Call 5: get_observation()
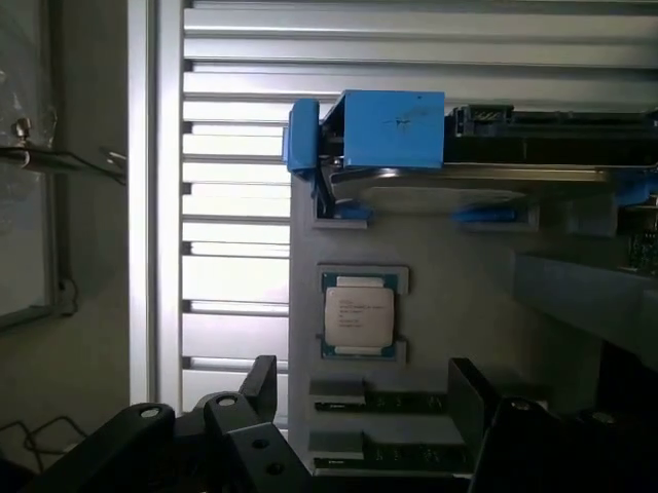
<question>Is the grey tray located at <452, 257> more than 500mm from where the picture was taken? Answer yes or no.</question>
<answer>no</answer>
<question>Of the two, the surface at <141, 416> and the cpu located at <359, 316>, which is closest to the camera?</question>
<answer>the surface at <141, 416></answer>
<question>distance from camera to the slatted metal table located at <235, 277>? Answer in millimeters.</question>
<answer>273mm</answer>
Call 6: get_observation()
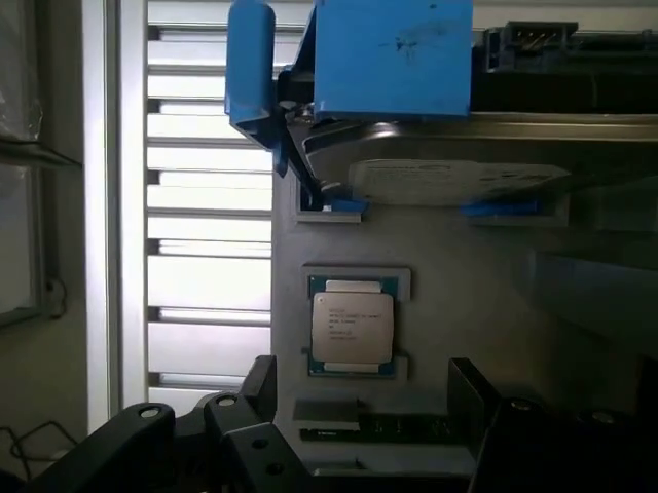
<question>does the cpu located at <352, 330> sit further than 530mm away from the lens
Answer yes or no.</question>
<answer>no</answer>
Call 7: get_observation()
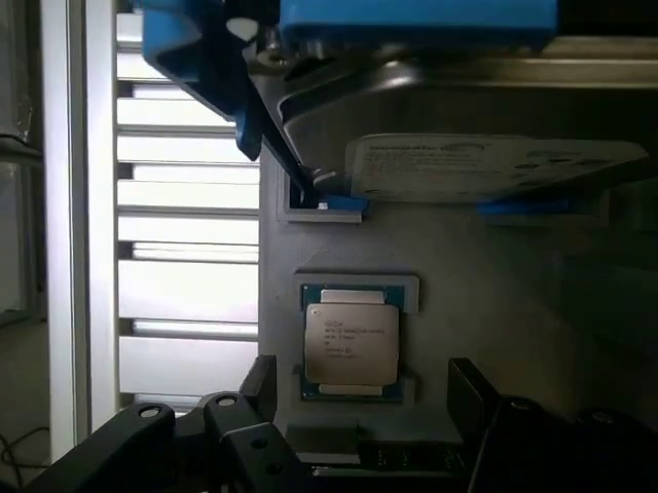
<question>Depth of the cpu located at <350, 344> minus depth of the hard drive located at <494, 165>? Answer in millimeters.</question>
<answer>88mm</answer>
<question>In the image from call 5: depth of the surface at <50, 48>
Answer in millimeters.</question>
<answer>1042mm</answer>
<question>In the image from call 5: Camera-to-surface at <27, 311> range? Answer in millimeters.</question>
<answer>1005mm</answer>
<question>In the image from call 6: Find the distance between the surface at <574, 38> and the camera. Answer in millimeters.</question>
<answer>70mm</answer>
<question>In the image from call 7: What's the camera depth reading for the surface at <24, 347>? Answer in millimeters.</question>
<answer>1080mm</answer>
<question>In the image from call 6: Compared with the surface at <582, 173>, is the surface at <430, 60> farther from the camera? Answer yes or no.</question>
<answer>no</answer>
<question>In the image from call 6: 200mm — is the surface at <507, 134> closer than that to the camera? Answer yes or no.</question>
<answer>yes</answer>
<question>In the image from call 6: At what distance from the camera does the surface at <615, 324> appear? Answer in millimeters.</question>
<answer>151mm</answer>
